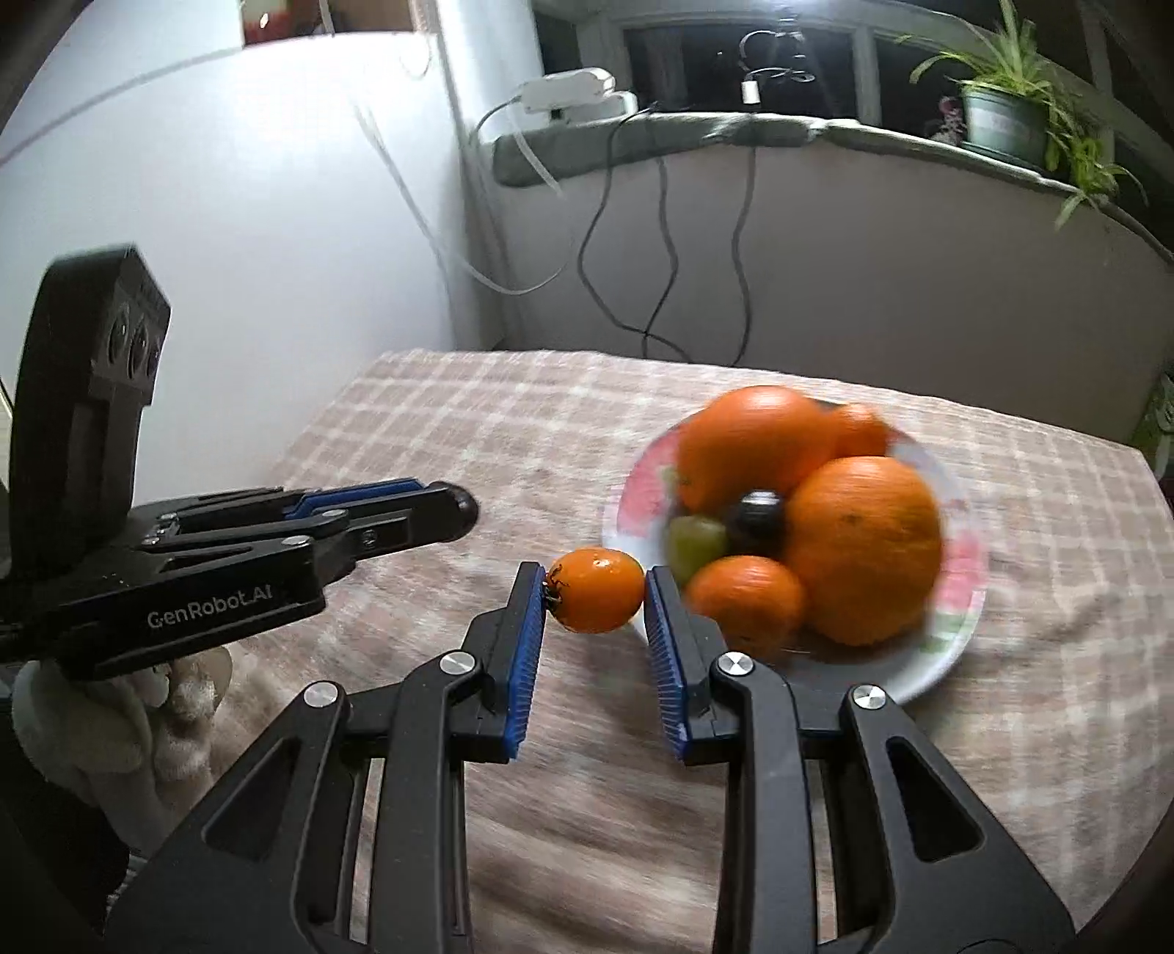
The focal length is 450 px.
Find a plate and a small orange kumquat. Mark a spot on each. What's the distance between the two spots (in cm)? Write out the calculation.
Plate: at (954, 632), depth ≈ 12.5 cm
Small orange kumquat: at (596, 589), depth ≈ 11.2 cm
Difference across the image ≈ 14.5 cm
Depth difference = 12.5 - 11.2 = 1.3 cm
Straight-line distance = sqrt(difference across the image^2 + depth difference^2) = sqrt(14.5^2 + 1.3^2) = 14.6 cm
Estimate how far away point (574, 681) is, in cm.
17.5
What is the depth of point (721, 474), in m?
0.179
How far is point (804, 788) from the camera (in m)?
0.046
